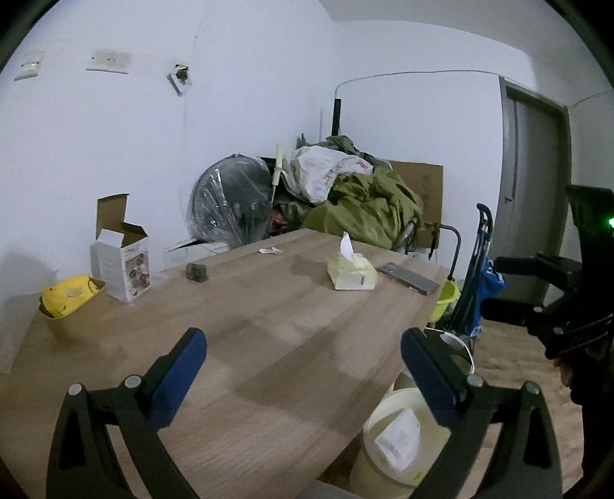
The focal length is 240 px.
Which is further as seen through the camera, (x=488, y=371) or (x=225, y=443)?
(x=488, y=371)

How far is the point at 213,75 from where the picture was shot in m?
0.76

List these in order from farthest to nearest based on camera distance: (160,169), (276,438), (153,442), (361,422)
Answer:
1. (160,169)
2. (361,422)
3. (276,438)
4. (153,442)

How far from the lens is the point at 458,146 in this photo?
5.232ft

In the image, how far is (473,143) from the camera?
153.0 cm

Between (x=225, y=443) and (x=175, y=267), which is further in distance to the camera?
(x=175, y=267)

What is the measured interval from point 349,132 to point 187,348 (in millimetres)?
2300

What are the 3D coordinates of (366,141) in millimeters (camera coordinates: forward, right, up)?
(1984, 541, 988)

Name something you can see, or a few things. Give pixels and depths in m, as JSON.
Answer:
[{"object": "scrap", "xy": [269, 250], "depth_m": 0.737}]

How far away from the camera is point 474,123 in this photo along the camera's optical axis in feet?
4.82

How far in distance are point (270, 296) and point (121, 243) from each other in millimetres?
329

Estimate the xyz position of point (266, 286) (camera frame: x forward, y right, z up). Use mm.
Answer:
(526, -90, -82)

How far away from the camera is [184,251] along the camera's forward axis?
848 millimetres

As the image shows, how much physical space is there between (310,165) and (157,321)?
0.92m

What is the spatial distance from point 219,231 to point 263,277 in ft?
1.46

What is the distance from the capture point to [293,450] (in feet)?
0.60

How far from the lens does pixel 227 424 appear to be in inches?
7.99

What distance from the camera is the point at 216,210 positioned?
2.880 ft
